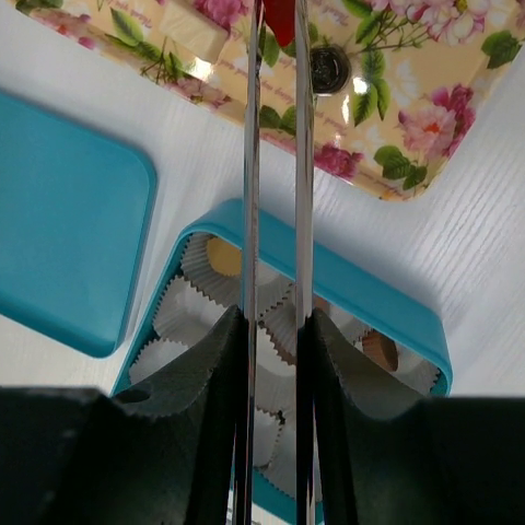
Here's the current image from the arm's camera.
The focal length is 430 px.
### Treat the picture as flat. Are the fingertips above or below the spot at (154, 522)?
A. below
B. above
B.

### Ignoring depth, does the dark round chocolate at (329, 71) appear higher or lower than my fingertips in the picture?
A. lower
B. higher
B.

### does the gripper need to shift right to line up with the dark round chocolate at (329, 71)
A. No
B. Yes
B.

